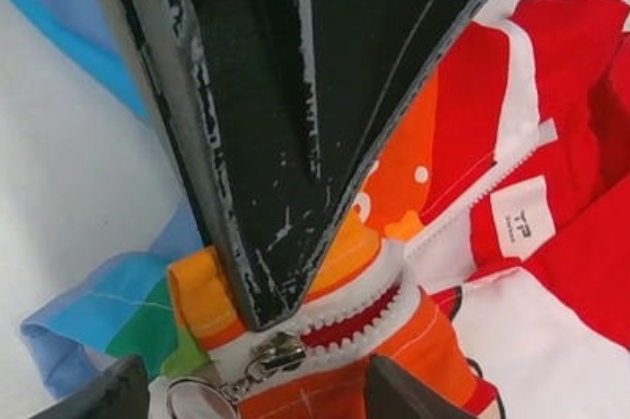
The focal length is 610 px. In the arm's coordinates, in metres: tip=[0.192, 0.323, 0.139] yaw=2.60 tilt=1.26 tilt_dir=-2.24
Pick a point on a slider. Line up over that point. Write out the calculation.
Slider: pixel (277, 352)
Spot straight below the gripper: (257, 370)
Gap right in the image ≈ 0.002 m
Gap up in the image ≈ 0.002 m
Image right, in the arm's axes = (cos(yaw), sin(yaw)) = (cos(2.60), sin(2.60)) = (-0.857, 0.516)
Image up, in the arm's axes = (-sin(yaw), cos(yaw)) = (-0.516, -0.857)
Move = gap right · image right + gap up · image up = 0.002 · (-0.857, 0.516) + 0.002 · (-0.516, -0.857) = (-0.003, -0.001) m
Target = tip + move = (0.192, 0.323) + (-0.003, -0.001) = (0.189, 0.322) m
Distance to move = √((-0.003)² + (-0.001)²) = 0.003 m
Lined up before moving (within 0.02 m)? 0.003 < 0.02, so yes
